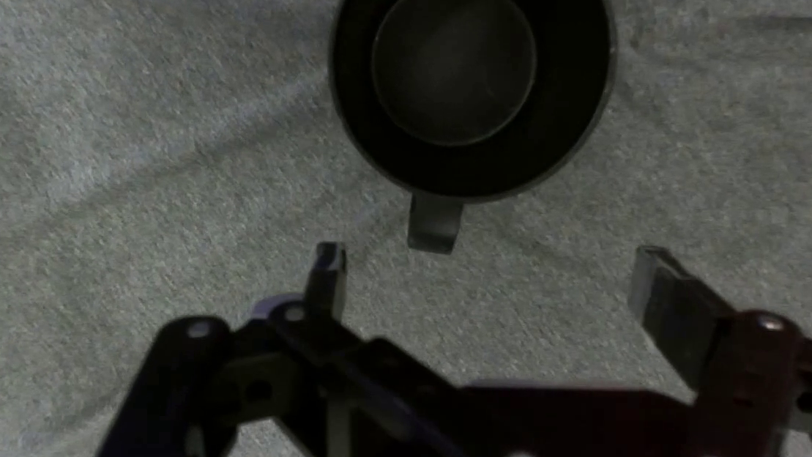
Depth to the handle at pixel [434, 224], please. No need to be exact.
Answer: 18 cm
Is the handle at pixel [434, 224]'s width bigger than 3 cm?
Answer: no
